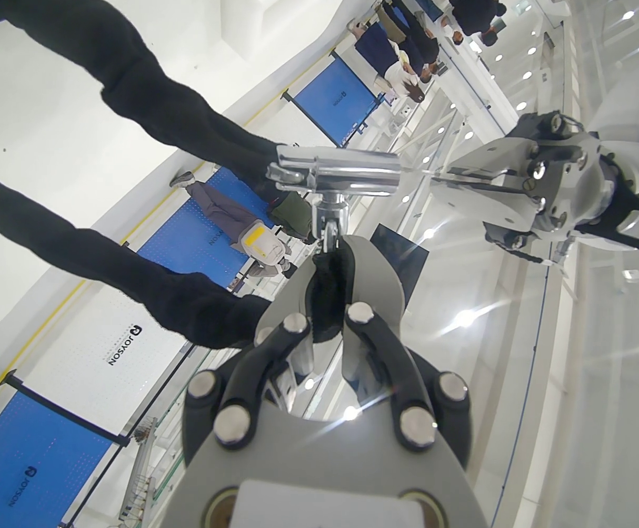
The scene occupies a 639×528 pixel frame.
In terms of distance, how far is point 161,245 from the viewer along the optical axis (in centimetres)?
270.0

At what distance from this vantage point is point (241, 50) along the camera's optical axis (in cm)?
33.3

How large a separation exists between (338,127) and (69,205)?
12.880 ft

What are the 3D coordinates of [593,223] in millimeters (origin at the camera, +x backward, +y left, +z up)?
(-165, -197, 29)

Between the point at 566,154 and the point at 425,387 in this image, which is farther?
the point at 566,154

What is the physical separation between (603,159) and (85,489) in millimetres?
3902

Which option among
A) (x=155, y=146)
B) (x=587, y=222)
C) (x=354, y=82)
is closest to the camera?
(x=587, y=222)

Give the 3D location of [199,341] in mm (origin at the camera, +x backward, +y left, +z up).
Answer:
(-120, 55, -36)

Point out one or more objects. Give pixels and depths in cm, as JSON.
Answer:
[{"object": "lock", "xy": [342, 170], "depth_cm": 9.3}]

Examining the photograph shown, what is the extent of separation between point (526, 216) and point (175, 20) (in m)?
0.38

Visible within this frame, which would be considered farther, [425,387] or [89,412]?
[89,412]

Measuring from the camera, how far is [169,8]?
0.753ft

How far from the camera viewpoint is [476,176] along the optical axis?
0.13 metres

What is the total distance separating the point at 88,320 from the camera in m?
2.43

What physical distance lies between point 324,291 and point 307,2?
47.6 cm

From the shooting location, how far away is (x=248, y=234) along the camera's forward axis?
237.8 cm

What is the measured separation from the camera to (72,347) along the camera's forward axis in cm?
234.2

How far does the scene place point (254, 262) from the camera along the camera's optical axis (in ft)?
9.07
